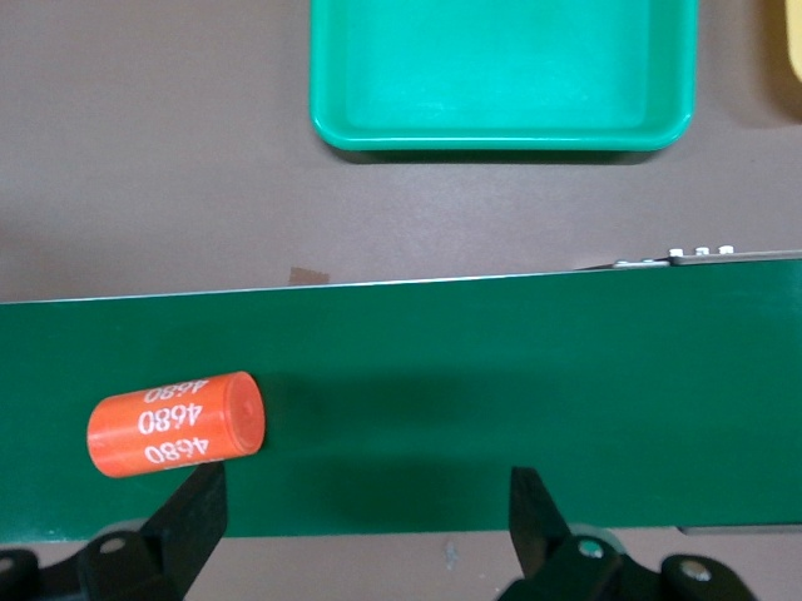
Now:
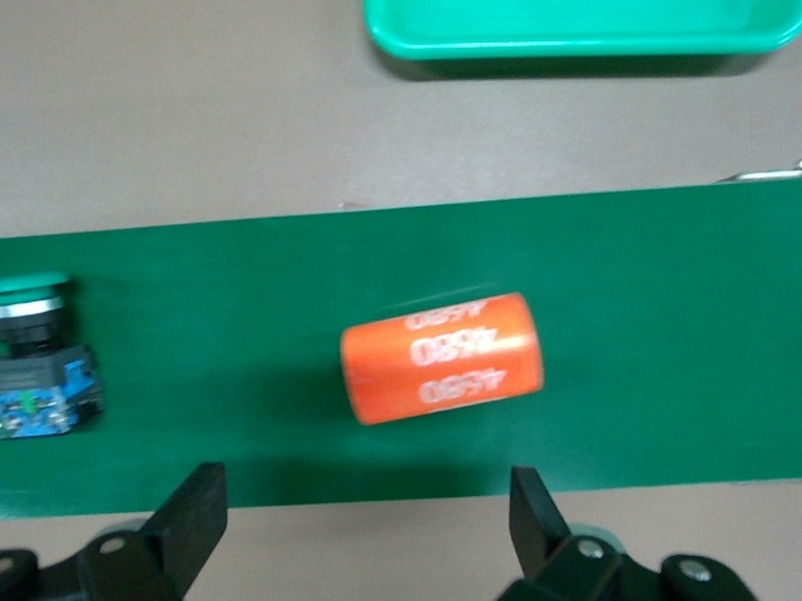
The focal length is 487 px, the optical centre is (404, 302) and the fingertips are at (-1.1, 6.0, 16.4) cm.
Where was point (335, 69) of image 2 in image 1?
[288, 152]
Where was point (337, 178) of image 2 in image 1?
[288, 246]
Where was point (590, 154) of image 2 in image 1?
[508, 229]
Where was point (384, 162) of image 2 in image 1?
[328, 232]
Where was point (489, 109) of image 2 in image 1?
[421, 189]
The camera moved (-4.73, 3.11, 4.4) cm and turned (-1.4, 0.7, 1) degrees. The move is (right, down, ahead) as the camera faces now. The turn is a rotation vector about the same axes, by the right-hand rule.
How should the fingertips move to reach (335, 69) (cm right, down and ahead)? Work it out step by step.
Match in image 1: (288, 152)
Lens distortion: small
Without the rotation = (288, 152) rotated by (1.4, -0.7, -1) degrees = (278, 141)
Disparity in y = 141 - 69 = 72 px
Pixels from centre = 141 - 302 = -161 px
Depth = (focal length × move down - pixels from centre × move ahead) / disparity = (487 × 3.11 - (-161) × 4.4) / 72 = (1514.57 - (-708.4)) / 72 = 2222.97 / 72 = 30.9 cm
Right of the camera ≈ -4.4 cm
Down from the camera ≈ -14.9 cm
Offset = (right, down, depth) - fingertips = (-4.4, -14.9, 30.9) - (-1.1, 6.0, 16.4) = (-3.3, -20.9, 14.5) cm
If I closed now, would that point be between the fingertips? no
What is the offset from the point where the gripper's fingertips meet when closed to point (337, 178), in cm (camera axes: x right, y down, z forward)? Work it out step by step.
Match in image 1: (288, 246)
Lens distortion: small
Without the rotation = (288, 246) rotated by (1.4, -0.7, -1) degrees = (280, 236)
Disparity in y = 236 - 178 = 58 px
Pixels from centre = 236 - 302 = -66 px
Depth = (focal length × move down - pixels from centre × move ahead) / disparity = (487 × 3.11 - (-66) × 4.4) / 58 = (1514.57 - (-290.4)) / 58 = 1804.97 / 58 = 31.1 cm
Right of the camera = (x - centre x) × depth / focal length = (337 - 404) × 31.1 / 487 = -4.3 cm
Down from the camera = (y - centre y) × depth / focal length = (178 - 302) × 31.1 / 487 = -7.9 cm
Offset = (right, down, depth) - fingertips = (-4.3, -7.9, 31.1) - (-1.1, 6.0, 16.4) = (-3.2, -13.9, 14.7) cm
If I closed now, would that point be between the fingertips? no
